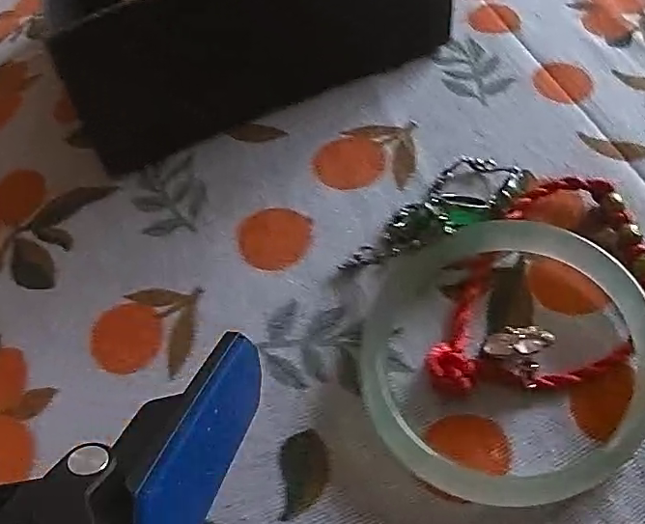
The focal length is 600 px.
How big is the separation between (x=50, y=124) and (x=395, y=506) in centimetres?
17.6

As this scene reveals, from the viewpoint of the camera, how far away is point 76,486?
0.248 ft

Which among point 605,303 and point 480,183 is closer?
point 605,303

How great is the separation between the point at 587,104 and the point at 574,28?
44mm

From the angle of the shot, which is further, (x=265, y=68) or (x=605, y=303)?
(x=265, y=68)

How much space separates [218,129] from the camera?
18.6 cm

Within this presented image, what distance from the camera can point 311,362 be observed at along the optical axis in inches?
5.62

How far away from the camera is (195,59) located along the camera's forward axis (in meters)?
0.161

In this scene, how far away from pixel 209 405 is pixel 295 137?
106mm

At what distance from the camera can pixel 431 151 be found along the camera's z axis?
0.173 metres

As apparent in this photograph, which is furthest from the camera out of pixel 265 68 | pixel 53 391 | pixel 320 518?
pixel 265 68

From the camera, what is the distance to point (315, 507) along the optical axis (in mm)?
124

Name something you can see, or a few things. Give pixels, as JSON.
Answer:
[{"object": "jade bangle", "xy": [511, 361]}]

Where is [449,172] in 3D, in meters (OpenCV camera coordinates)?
(0.036, -0.026, 0.166)

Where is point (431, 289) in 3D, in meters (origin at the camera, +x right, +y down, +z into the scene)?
(0.027, 0.007, 0.148)

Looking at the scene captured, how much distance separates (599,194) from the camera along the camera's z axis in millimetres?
151

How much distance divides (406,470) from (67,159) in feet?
0.489

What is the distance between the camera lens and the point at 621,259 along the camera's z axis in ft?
0.468
